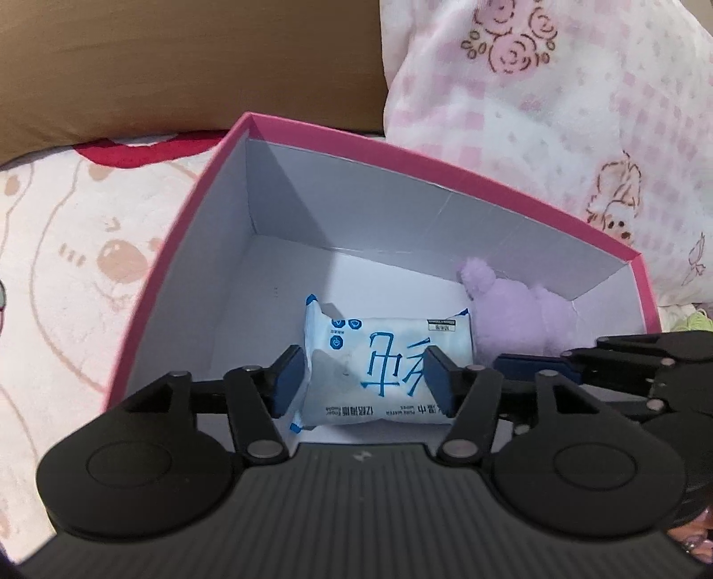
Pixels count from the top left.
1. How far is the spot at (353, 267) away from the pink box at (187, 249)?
Roughly 13.7 centimetres in a straight line.
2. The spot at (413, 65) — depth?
I'd say 19.6 centimetres.
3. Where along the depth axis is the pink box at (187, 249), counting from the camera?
12.8 centimetres, roughly.
